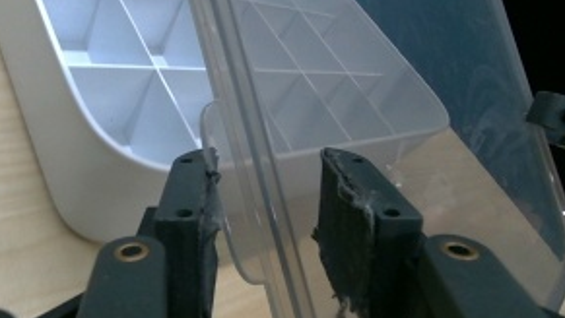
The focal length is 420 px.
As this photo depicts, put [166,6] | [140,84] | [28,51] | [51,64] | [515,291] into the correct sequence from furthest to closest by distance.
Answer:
1. [166,6]
2. [140,84]
3. [28,51]
4. [51,64]
5. [515,291]

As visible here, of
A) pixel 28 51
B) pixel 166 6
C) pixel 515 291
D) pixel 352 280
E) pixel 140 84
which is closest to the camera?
pixel 515 291

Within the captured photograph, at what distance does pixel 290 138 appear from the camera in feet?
0.438

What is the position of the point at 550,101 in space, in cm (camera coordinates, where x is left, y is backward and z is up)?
(-18.4, -31.1, 4.0)

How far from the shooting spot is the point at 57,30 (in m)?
0.243

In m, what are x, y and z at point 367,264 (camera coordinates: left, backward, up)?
(-0.015, -0.080, -0.019)

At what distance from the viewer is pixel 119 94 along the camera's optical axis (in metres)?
0.215

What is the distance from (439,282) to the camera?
0.067 m

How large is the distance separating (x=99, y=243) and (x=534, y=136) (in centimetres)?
29.8

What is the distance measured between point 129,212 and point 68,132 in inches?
1.69

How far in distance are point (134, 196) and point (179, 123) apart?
4.9 cm

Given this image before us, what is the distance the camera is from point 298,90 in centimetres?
15.3

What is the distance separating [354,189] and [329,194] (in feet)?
0.036

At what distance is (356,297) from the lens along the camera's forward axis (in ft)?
0.277

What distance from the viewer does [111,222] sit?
186mm

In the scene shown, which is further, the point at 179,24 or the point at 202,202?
the point at 179,24

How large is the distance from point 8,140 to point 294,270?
18.5 centimetres

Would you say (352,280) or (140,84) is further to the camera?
(140,84)

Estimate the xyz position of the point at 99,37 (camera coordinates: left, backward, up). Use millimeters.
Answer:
(114, -251, 76)

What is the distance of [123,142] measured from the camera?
0.786 feet

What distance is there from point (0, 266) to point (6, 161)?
0.056 meters

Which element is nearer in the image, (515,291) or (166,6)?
(515,291)

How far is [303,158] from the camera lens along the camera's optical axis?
13.0 cm
